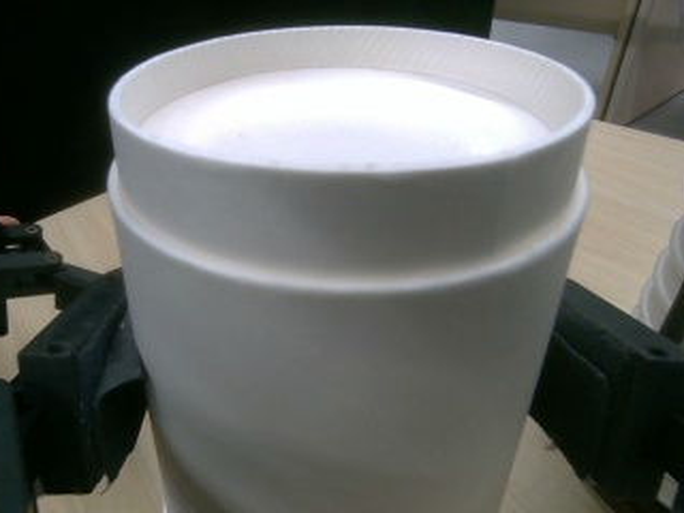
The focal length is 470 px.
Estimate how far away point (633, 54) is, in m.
1.459
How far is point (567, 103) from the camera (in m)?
0.063
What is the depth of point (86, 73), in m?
0.532
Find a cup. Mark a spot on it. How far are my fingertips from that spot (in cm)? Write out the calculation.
Where the fingertips would meet: pixel (320, 283), depth: about 11.2 cm
Cup: pixel (349, 182), depth: about 4.1 cm
Forward = object depth - fingertip depth = 4.1 - 11.2 = -7.1 cm
Right of the fingertips: about -0.3 cm
Down from the fingertips: about -1.3 cm
Straight-line distance = sqrt(forward^2 + right^2 + down^2) = sqrt((-7.1)^2 + (-0.3)^2 + (-1.3)^2) = 7.2 cm
